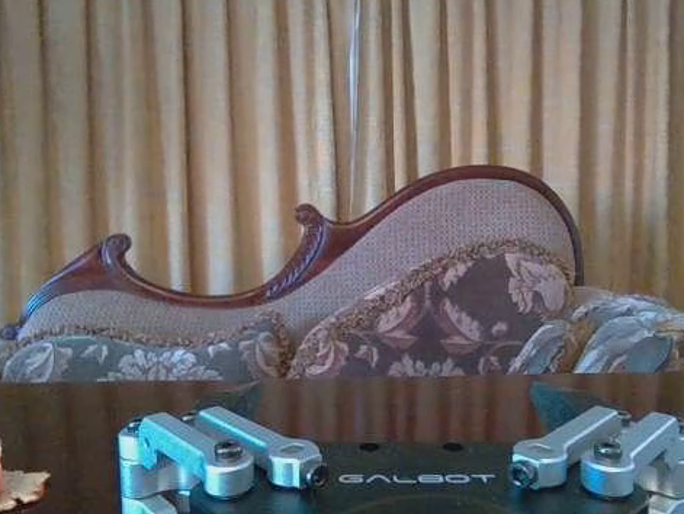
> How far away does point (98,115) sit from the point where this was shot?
approximately 2.14 m
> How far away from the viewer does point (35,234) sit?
approximately 2.19 m
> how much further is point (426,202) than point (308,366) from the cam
approximately 0.24 m
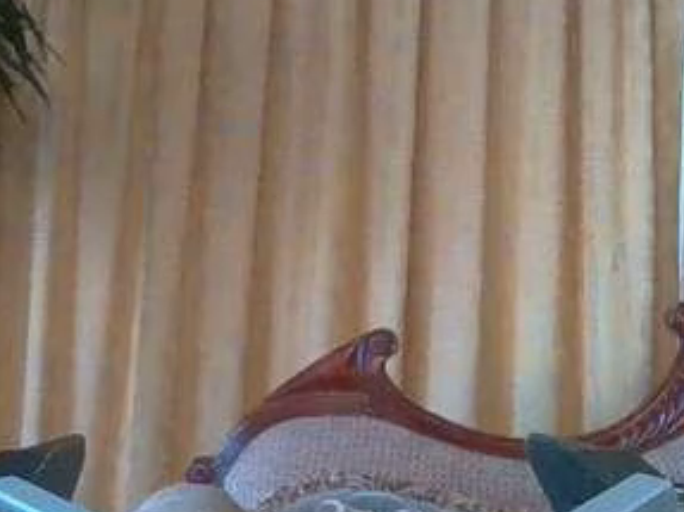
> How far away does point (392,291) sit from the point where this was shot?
approximately 2.23 m
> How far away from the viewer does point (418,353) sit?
approximately 2.24 m
